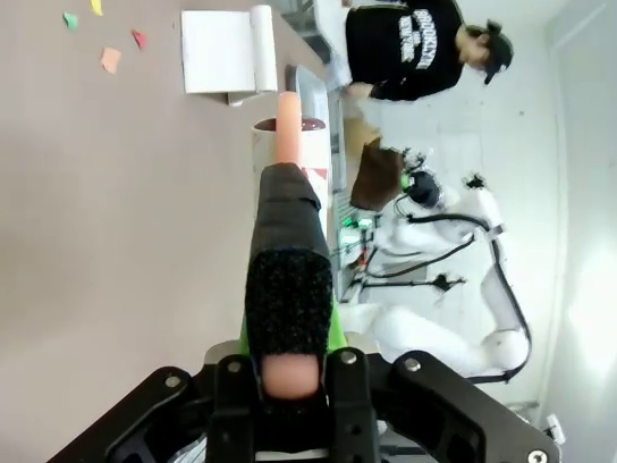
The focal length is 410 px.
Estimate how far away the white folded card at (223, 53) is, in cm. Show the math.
True size ≈ 11.3 cm
Edge pixels: (181, 57), (274, 50)
Size in pixels = √((274 - 181)² + (57 - 50)²) = 93 px
Distance from the camera = focal length · true size / size in pixels = 410 · 11.3 / 93 = 49.8 cm
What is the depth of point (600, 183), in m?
2.47
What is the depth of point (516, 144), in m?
3.45
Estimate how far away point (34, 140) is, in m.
0.26
